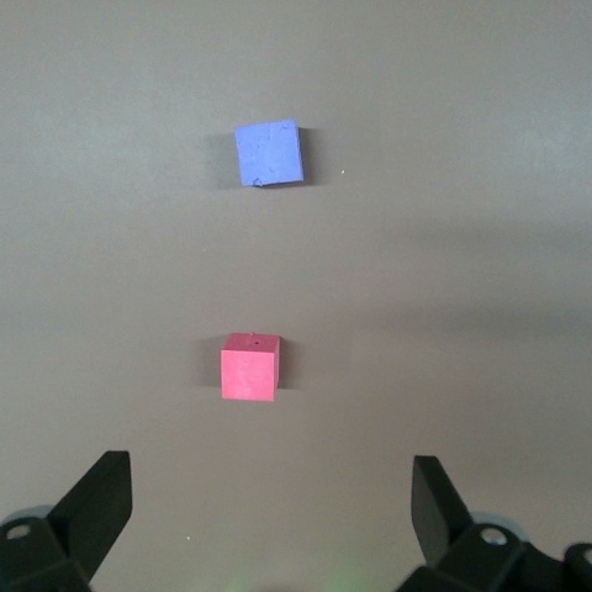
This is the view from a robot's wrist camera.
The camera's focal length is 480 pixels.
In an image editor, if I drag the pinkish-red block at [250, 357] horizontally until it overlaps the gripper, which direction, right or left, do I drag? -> right
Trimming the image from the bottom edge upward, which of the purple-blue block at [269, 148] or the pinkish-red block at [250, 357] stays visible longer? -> the purple-blue block
